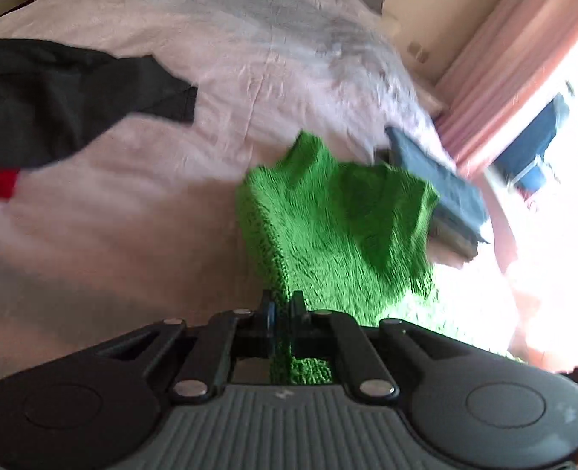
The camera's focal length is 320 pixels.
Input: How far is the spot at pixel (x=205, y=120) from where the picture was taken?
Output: approximately 51.1 cm
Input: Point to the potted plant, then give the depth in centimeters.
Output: I don't see the potted plant anywhere in the frame.
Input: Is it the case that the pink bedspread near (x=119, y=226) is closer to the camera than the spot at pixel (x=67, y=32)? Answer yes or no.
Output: yes
